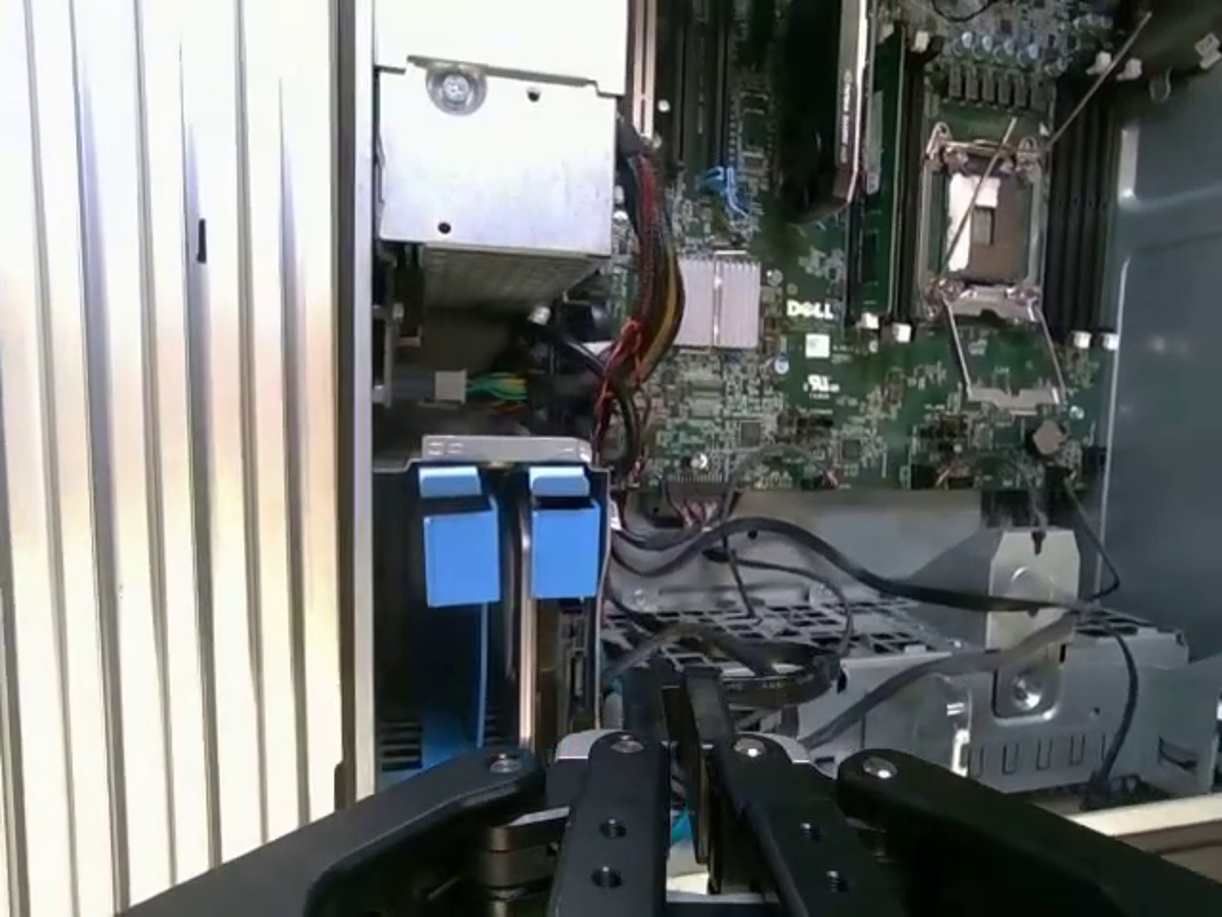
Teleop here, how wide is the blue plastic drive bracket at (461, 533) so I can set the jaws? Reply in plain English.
2 cm wide.
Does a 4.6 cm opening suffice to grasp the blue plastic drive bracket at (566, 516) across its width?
yes
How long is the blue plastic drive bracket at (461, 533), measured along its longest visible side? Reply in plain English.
It's 4 cm long.
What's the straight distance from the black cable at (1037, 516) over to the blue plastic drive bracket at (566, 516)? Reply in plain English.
I get 34 cm.
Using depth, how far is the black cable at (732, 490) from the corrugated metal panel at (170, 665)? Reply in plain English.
roughly 27 cm
